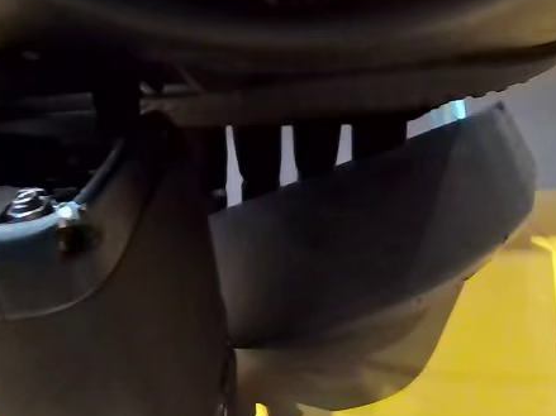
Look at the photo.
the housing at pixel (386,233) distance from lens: 9 centimetres
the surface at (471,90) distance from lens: 7 centimetres
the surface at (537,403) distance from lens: 10 centimetres
